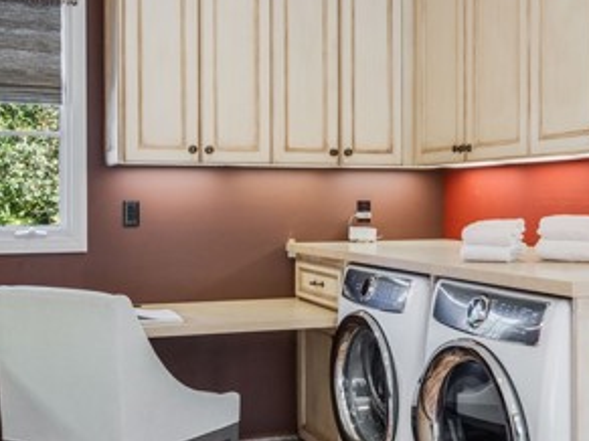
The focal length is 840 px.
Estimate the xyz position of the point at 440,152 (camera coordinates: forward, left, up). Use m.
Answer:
(3.69, -0.64, 0.30)

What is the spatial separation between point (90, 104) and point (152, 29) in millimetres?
522

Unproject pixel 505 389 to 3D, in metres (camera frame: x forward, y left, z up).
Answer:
(2.18, -0.55, -0.44)

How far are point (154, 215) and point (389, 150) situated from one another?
1.12 m

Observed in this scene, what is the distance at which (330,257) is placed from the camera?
3478mm

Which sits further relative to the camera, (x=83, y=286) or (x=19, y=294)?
(x=83, y=286)

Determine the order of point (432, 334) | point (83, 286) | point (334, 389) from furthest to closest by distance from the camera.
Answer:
point (83, 286) > point (334, 389) > point (432, 334)

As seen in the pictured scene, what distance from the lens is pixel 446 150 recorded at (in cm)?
364

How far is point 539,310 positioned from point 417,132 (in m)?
1.89

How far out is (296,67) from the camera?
3.73m

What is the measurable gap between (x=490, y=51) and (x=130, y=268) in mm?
1833

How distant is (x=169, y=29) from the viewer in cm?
354

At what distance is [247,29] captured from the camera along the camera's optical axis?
12.0ft

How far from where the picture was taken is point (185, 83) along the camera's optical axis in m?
3.56

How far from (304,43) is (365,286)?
127 cm

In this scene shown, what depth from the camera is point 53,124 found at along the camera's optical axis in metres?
3.82

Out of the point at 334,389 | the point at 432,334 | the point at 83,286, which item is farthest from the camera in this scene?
the point at 83,286

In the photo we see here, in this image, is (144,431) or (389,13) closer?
(144,431)

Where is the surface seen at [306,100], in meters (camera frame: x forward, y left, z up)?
(3.75, -0.06, 0.54)

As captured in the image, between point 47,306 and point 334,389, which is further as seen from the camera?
point 334,389

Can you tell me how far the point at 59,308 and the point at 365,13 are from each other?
2040 millimetres

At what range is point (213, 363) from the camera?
3.95 metres

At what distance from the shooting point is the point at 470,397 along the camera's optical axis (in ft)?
7.93
